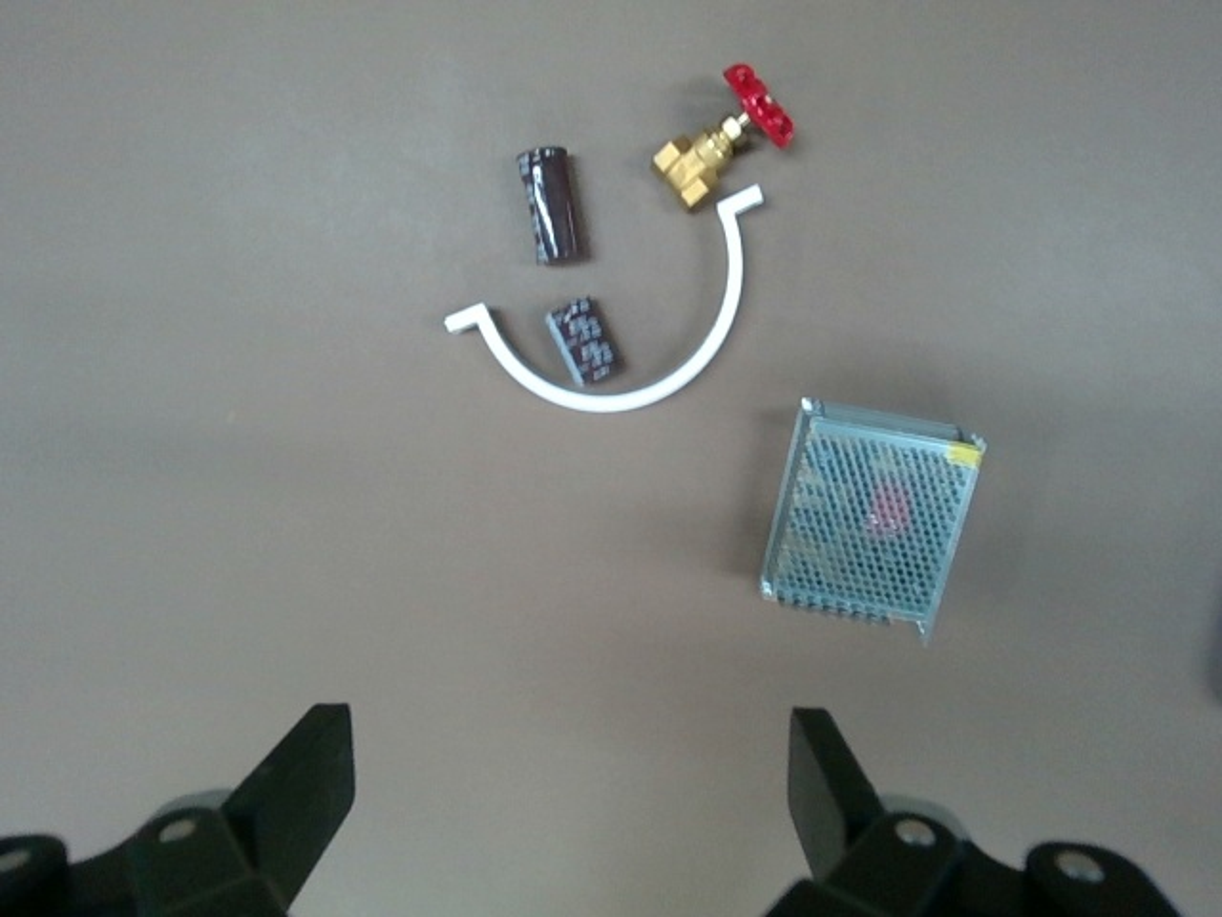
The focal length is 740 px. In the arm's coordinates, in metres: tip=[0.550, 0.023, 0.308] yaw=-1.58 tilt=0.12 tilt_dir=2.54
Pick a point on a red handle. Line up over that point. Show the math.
Red handle: at (749, 86)
Going straight down, the gripper lands at: (635, 469)
Error right in the image ≈ 0.065 m
Error up in the image ≈ 0.214 m
Image right, in the arm's axes = (cos(yaw), sin(yaw)) = (cos(-1.58), sin(-1.58)) = (-0.009, -1.000)
Image up, in the arm's axes = (-sin(yaw), cos(yaw)) = (1.000, -0.009)
Move = error right · image right + error up · image up = 0.065 · (-0.009, -1.000) + 0.214 · (1.000, -0.009) = (0.213, -0.067) m
Target = tip + move = (0.550, 0.023) + (0.213, -0.067) = (0.763, -0.044) m
Distance to move = √(0.213² + (-0.067)²) = 0.223 m
Lined up before moving (within 0.02 m)? 0.223 ≥ 0.02, so no
